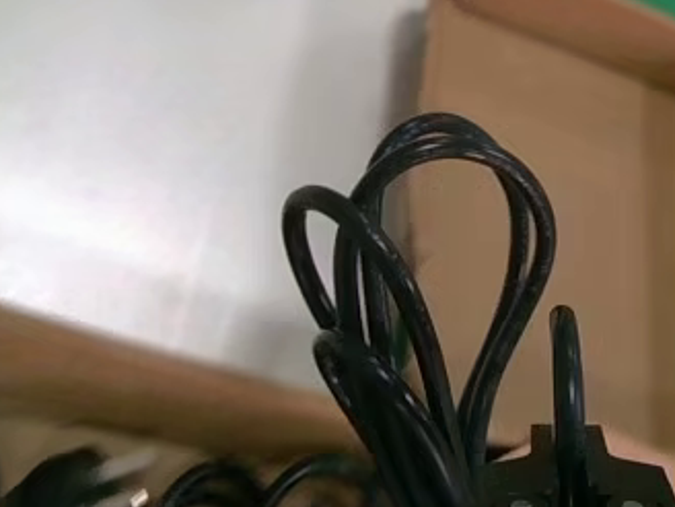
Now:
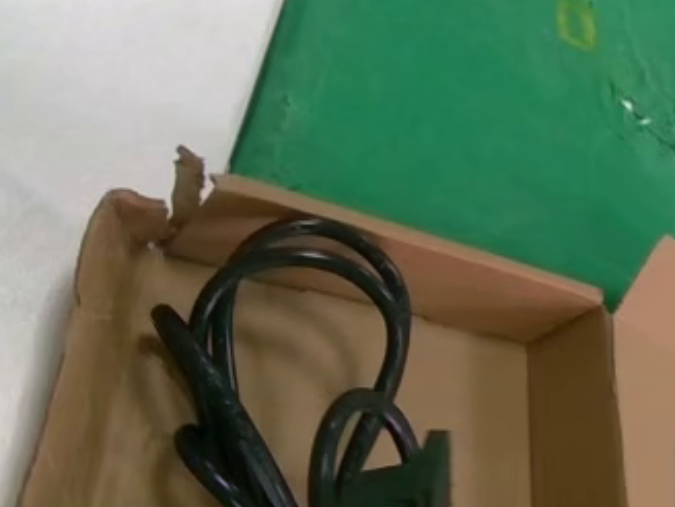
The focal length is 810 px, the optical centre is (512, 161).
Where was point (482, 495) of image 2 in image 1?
[651, 183]
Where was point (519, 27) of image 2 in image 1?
out of view
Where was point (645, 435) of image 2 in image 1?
out of view
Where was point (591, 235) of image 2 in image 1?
out of view
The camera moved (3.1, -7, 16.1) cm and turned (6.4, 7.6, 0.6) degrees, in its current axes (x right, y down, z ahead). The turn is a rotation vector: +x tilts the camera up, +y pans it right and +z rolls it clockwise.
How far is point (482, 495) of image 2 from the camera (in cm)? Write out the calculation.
Match in image 1: (651, 183)
Lens distortion: small
Corrected for the turn = (651, 183) rotated by (-6.4, -7.6, -0.6) degrees = (544, 272)
Parallax in y = 272 − 495 = -223 px
Pixels from centre = 272 − 161 = 111 px
Depth = (focal length × move down − pixels from centre × move ahead) / parallax = (810 × (-7) − 111 × 16.1) / (-223) = (-5670 − 1787.1) / (-223) = -7457.1 / (-223) = 33.4 cm
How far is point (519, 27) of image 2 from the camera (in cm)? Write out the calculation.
Match in image 1: out of view, so can't triangulate
Depth ≈ 48.2 cm
